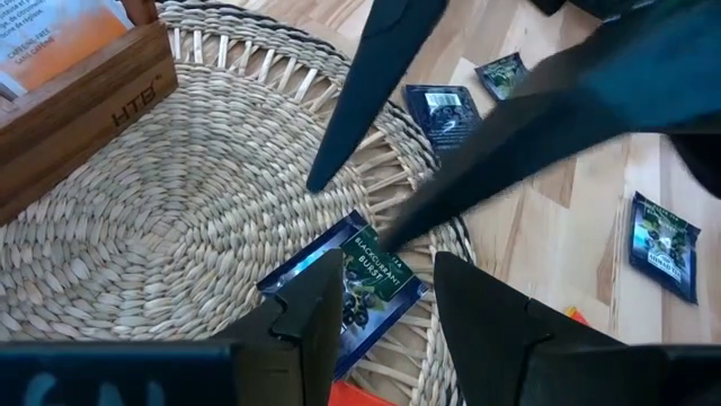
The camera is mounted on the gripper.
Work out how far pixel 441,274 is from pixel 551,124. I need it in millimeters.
Around 47 mm
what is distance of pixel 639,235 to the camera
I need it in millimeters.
Around 293 mm
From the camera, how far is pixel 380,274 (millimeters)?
Around 212 mm
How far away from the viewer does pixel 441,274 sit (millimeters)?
Around 99 mm
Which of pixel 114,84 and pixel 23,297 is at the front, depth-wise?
Pixel 23,297
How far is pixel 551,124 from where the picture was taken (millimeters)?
Around 72 mm
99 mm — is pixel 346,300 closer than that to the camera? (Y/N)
N
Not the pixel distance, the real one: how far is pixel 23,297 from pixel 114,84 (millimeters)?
Around 112 mm
